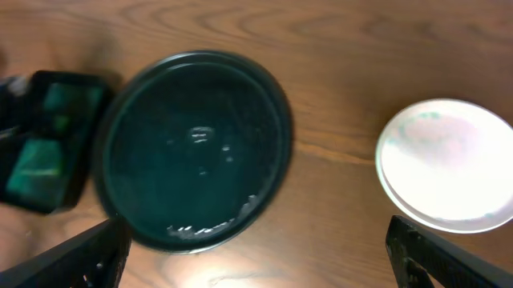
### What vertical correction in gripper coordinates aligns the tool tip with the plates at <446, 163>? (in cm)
It's 10.9 centimeters down in the gripper's frame.

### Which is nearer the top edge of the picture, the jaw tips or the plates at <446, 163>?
The plates at <446, 163> is nearer the top of the picture than the jaw tips.

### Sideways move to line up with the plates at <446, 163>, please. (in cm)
Close to 27.5 centimeters right.

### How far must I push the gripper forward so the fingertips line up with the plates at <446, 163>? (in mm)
254 millimeters along the approach axis.

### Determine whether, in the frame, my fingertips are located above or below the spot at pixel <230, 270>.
In the frame, the fingertips are above the spot at pixel <230, 270>.

